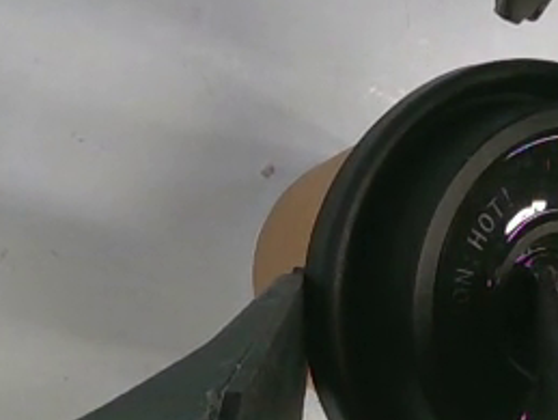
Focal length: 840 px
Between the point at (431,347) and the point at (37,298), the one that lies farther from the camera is the point at (37,298).
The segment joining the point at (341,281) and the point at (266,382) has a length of 3.5 centimetres.
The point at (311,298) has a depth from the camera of 14.1 centimetres.
